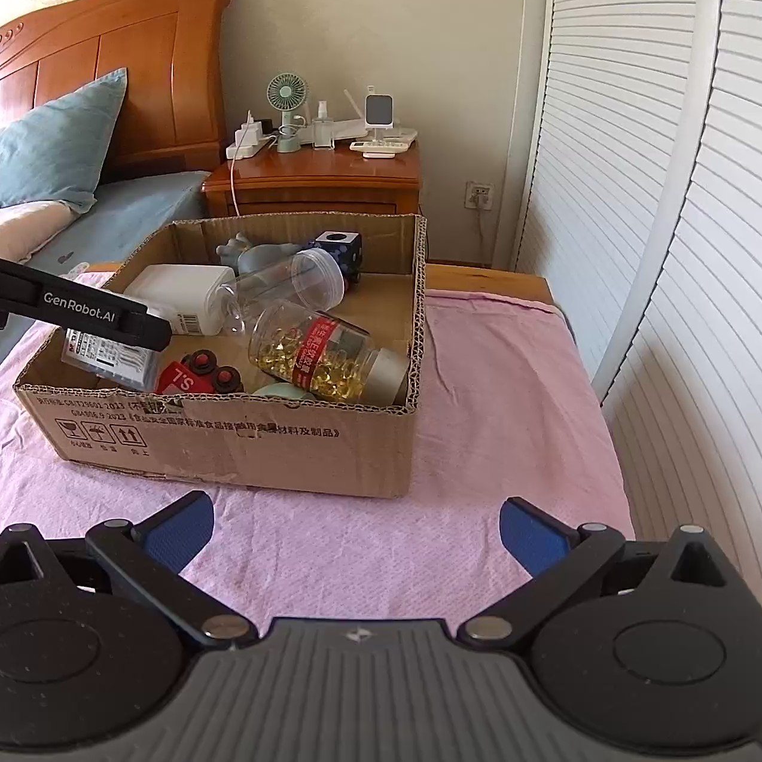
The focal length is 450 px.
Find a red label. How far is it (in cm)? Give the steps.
Pixel: (321, 328)
Endpoints: (296, 385), (326, 317)
Apparent span = √((326 − 296)² + (385 − 317)²) = 74 px
Real span ≈ 4.4 cm
Distance = focal length × real span ÷ apparent span = 450 × 4.4 ÷ 74 = 26.8 cm
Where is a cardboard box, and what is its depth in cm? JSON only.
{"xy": [231, 439], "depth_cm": 22.8}
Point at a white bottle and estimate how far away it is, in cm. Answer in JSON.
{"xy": [321, 125], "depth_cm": 96.9}
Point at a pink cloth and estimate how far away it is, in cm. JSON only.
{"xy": [511, 420], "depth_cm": 30.2}
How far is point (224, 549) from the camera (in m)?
0.239
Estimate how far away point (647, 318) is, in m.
0.504
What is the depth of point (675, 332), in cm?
43.6
